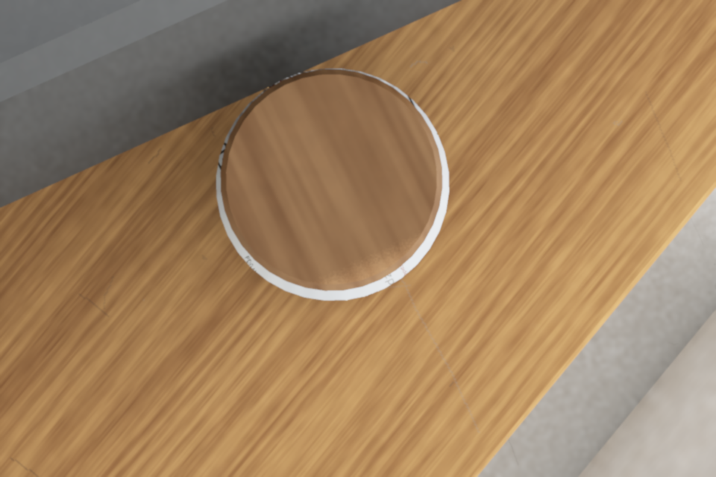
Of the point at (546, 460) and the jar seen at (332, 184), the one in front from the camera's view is the jar seen at (332, 184).
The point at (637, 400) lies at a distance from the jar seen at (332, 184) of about 80.3 centimetres.
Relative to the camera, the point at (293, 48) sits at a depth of 52.1 centimetres.
